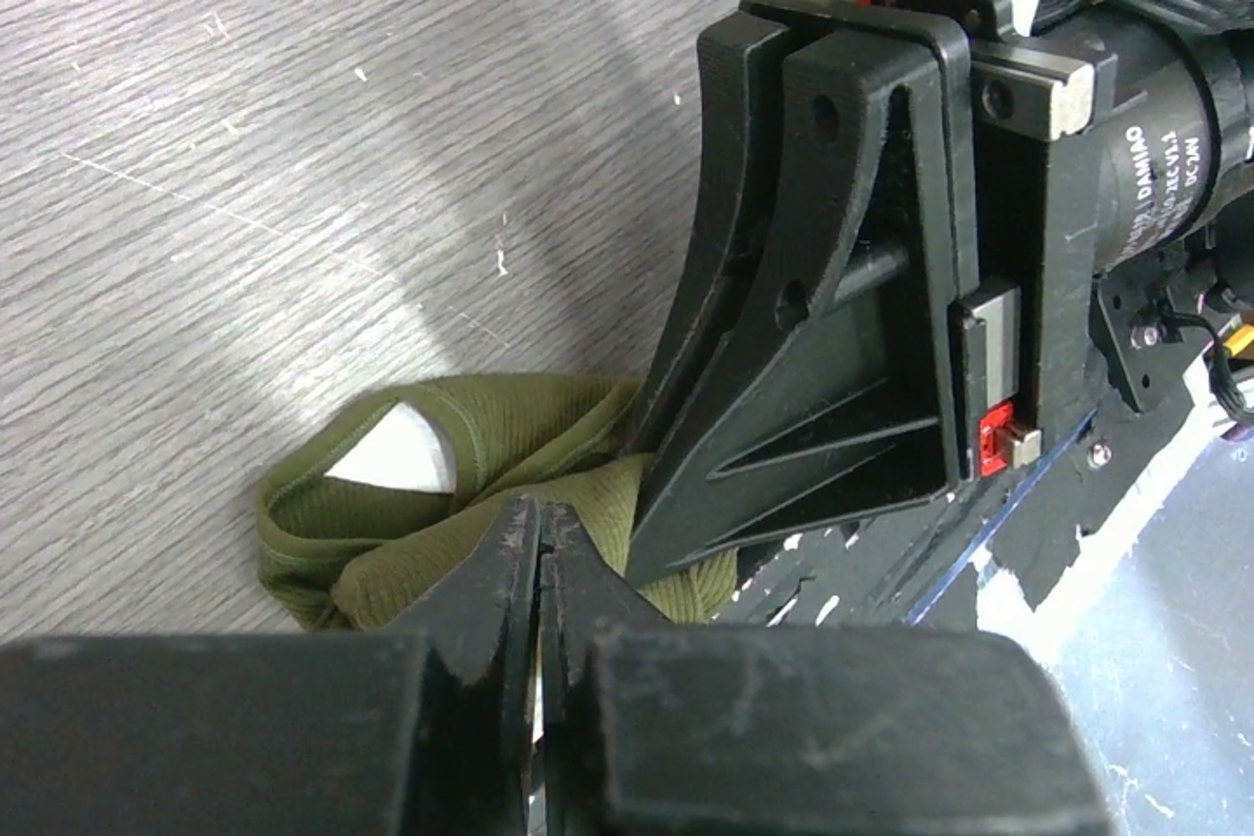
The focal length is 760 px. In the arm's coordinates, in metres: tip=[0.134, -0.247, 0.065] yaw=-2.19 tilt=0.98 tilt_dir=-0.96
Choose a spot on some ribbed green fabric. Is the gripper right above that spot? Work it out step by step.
Ribbed green fabric: at (361, 540)
Going straight down, the gripper lands at: (453, 498)
Offset right in the picture ≈ -0.024 m
Offset up in the picture ≈ -0.010 m
Picture right, in the arm's axes = (cos(yaw), sin(yaw)) = (cos(-2.19), sin(-2.19)) = (-0.580, -0.814)
Picture up, in the arm's axes = (-sin(yaw), cos(yaw)) = (0.814, -0.580)
Move = offset right · picture right + offset up · picture up = -0.024 · (-0.580, -0.814) + (-0.010) · (0.814, -0.580) = (0.006, 0.025) m
Target = tip + move = (0.134, -0.247) + (0.006, 0.025) = (0.140, -0.222) m
Distance to move = √(0.006² + 0.025²) = 0.026 m
Lined up (within 0.02 m)? 0.026 ≥ 0.02, so no
